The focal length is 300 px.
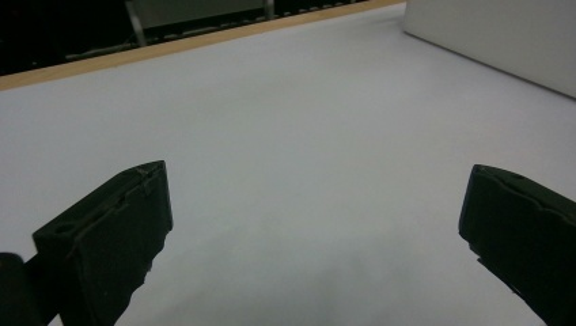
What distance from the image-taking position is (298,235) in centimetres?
18.4

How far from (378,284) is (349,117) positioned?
0.522 feet

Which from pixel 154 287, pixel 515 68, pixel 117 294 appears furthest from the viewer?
pixel 515 68

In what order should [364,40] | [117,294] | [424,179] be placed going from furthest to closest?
1. [364,40]
2. [424,179]
3. [117,294]

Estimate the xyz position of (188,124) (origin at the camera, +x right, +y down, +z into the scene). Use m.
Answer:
(-0.091, -0.035, 0.268)

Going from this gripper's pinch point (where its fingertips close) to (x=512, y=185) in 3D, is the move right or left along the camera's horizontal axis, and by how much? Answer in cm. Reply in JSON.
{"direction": "right", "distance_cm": 4.6}

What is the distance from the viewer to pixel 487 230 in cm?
8.0

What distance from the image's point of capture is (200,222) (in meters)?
0.191

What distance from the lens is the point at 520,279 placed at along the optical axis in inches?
2.86

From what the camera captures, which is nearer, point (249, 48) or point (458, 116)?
point (458, 116)

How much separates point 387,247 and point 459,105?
0.193 meters

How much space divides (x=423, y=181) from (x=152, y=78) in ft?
0.982

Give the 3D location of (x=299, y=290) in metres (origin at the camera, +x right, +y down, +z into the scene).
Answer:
(0.006, 0.069, 0.160)

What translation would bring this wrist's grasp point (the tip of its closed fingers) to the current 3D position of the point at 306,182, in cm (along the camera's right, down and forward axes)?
(0.4, 1.2, 10.5)

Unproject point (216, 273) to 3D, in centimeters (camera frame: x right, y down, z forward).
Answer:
(-4.0, 6.2, 16.6)

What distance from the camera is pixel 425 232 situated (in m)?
0.185

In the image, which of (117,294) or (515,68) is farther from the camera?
(515,68)

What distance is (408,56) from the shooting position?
372mm

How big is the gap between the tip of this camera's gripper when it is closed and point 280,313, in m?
0.086

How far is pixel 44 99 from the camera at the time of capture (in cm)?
29.9

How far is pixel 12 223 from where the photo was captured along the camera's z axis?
0.622 ft

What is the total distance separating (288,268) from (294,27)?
38.7 cm

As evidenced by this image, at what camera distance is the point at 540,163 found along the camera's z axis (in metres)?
0.231

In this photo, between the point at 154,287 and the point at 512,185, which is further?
the point at 154,287

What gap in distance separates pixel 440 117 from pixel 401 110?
0.118ft

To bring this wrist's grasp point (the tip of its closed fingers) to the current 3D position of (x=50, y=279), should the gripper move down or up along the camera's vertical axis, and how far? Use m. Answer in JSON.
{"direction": "down", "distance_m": 0.020}

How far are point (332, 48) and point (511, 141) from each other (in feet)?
0.776
